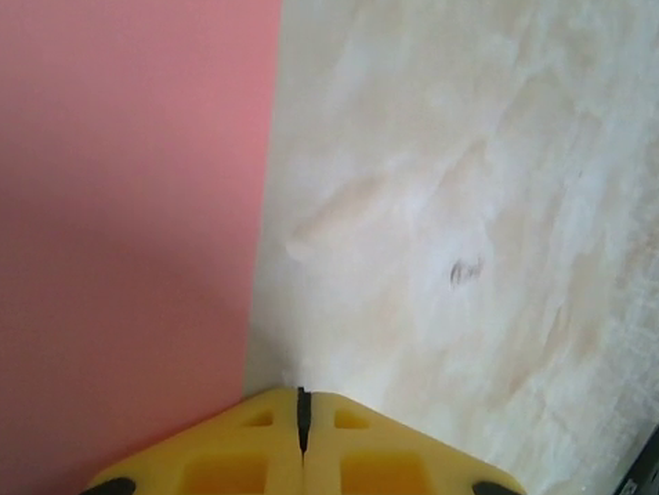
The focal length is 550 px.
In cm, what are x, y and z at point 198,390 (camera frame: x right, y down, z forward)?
(-1.9, 2.1, 8.0)

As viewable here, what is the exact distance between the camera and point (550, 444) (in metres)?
0.219

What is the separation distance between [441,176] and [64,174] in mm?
75

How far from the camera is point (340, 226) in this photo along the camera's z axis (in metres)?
0.093

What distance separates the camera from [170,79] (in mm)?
63

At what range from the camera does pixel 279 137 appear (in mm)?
78

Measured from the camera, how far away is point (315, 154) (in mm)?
84

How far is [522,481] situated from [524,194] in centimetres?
12.0

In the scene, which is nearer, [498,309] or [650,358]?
[498,309]

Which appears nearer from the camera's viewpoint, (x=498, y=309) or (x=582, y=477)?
(x=498, y=309)

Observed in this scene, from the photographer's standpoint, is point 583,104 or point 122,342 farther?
point 583,104

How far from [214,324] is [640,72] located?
17.3 centimetres

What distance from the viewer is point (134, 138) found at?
0.062m

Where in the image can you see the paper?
[61,165]

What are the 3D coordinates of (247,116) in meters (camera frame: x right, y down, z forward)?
(-0.011, -0.018, 0.073)

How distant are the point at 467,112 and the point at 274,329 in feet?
0.199

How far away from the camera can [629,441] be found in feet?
1.132

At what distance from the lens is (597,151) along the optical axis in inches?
6.80
